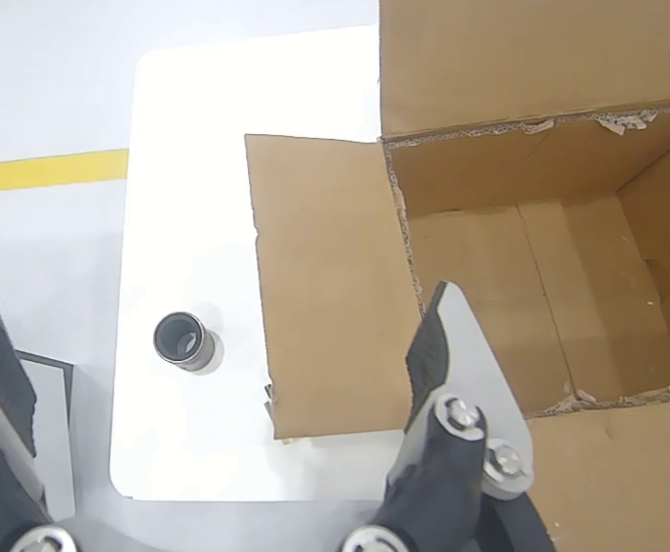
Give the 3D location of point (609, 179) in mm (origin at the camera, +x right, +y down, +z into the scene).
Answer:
(292, -105, 555)

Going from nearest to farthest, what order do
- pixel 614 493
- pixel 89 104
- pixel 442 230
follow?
1. pixel 614 493
2. pixel 442 230
3. pixel 89 104

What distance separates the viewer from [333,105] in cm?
60.1

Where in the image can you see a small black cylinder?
[184, 342]

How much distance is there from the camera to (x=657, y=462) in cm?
32.9

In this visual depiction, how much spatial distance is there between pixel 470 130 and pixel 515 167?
98mm

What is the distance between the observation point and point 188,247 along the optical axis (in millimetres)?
524

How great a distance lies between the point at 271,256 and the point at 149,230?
273mm

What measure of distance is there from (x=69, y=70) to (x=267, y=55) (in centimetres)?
106.0

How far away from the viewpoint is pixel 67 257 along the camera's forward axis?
1.101m

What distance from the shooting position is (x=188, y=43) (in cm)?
136.3

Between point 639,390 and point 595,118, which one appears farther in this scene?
point 639,390

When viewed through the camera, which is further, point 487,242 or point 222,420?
point 487,242

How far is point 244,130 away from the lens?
0.579 m

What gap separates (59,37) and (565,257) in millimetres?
1585

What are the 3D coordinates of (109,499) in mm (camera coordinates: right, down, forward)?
(-504, 517, 957)

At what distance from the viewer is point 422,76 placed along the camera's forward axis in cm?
37.9

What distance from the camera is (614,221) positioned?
1.903 feet
